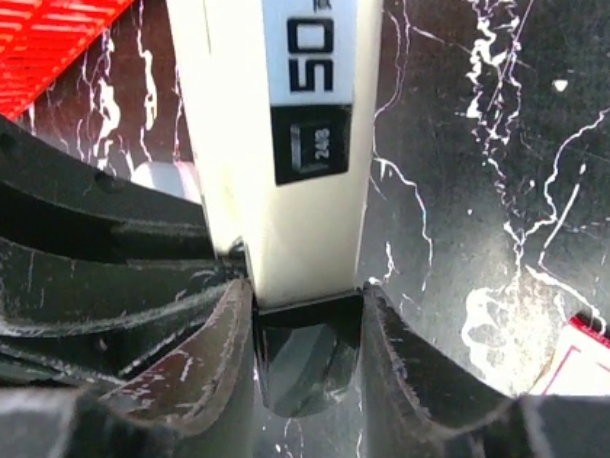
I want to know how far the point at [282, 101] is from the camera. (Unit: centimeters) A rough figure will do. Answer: Roughly 10 centimeters.
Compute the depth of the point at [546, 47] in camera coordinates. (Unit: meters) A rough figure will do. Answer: The depth is 0.22 meters.
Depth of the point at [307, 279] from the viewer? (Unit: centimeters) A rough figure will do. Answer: About 14 centimeters.
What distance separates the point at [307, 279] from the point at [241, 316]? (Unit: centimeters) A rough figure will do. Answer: That's roughly 2 centimeters.
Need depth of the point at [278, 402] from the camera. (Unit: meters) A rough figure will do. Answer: Its depth is about 0.15 meters.
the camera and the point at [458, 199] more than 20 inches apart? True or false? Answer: False
